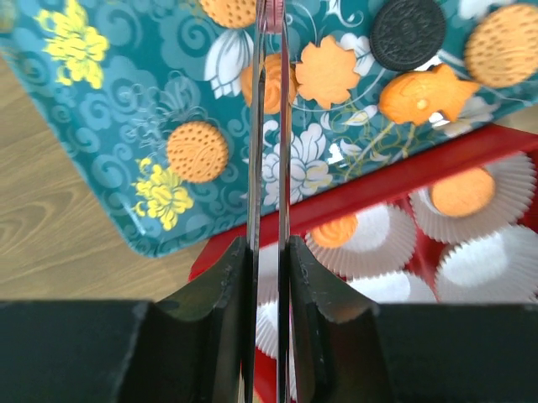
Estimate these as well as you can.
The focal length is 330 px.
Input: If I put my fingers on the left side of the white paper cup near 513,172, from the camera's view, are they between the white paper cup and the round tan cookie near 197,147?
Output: yes
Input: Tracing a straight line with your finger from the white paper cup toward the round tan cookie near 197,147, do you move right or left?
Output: left
